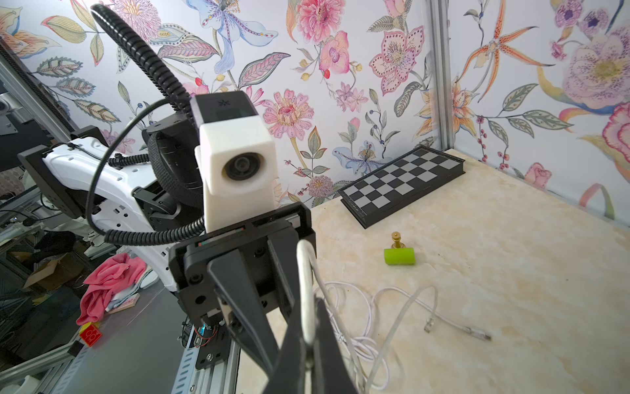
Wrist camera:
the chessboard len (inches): 13
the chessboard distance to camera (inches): 24
